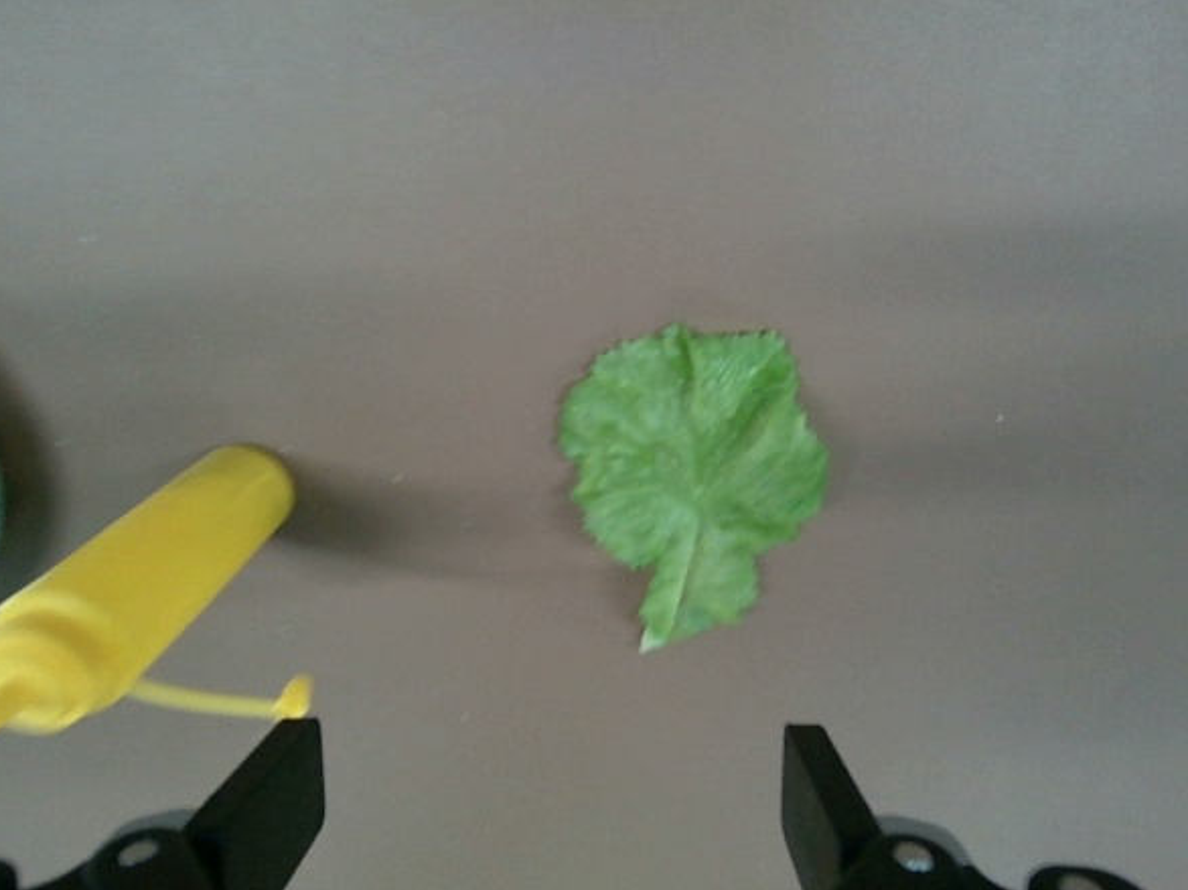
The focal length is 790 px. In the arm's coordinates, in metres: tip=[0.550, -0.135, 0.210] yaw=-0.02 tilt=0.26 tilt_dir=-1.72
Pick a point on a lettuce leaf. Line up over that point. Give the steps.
Lettuce leaf: at (694, 451)
Going straight down, the gripper lands at: (596, 425)
Gap right in the image ≈ 0.043 m
Gap up in the image ≈ -0.011 m
Image right, in the arm's axes = (cos(yaw), sin(yaw)) = (cos(-0.02), sin(-0.02)) = (1.000, -0.020)
Image up, in the arm's axes = (-sin(yaw), cos(yaw)) = (0.020, 1.000)
Move = gap right × image right + gap up × image up = 0.043 × (1.000, -0.020) + (-0.011) × (0.020, 1.000) = (0.043, -0.012) m
Target = tip + move = (0.550, -0.135) + (0.043, -0.012) = (0.593, -0.147) m
Length of the move = √(0.043² + (-0.012)²) = 0.045 m
Lined up before the move (within 0.02 m)? 0.045 ≥ 0.02, so no
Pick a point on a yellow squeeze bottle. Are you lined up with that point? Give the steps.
Yellow squeeze bottle: at (67, 645)
Going straight down, the gripper lands at: (596, 425)
Gap right in the image ≈ -0.162 m
Gap up in the image ≈ -0.027 m
Image right, in the arm's axes = (cos(yaw), sin(yaw)) = (cos(-0.02), sin(-0.02)) = (1.000, -0.020)
Image up, in the arm's axes = (-sin(yaw), cos(yaw)) = (0.020, 1.000)
Move = gap right × image right + gap up × image up = -0.162 × (1.000, -0.020) + (-0.027) × (0.020, 1.000) = (-0.163, -0.024) m
Target = tip + move = (0.550, -0.135) + (-0.163, -0.024) = (0.387, -0.159) m
Length of the move = √((-0.163)² + (-0.024)²) = 0.165 m
Lined up (within 0.02 m)? 0.165 ≥ 0.02, so no
